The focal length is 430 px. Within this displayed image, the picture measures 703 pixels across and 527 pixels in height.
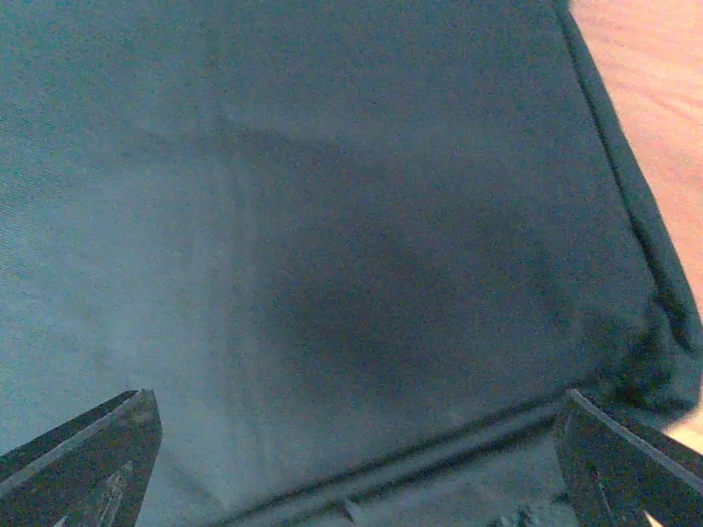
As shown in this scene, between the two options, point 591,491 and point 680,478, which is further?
point 591,491

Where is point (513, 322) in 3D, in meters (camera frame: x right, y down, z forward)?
(0.085, 0.031, 0.226)

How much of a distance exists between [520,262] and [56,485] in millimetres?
217

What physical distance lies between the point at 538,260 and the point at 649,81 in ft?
0.424

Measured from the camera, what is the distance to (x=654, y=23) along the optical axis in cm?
25.4

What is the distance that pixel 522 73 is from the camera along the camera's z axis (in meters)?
0.251

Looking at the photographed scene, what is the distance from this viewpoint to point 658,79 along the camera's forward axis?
248mm

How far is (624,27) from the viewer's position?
0.255 m

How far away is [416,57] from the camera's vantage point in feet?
0.833

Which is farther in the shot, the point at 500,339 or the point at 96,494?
the point at 500,339

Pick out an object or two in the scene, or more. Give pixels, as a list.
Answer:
- bag (330, 220)

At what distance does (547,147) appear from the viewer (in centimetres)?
24.2

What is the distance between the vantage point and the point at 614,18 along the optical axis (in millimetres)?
257

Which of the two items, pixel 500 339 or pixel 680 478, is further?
pixel 500 339

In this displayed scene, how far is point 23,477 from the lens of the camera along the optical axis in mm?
61

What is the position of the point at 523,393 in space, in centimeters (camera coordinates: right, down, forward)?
(8.7, 6.6, 21.7)

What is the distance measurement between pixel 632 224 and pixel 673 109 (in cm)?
7.5

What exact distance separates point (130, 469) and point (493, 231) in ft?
0.657
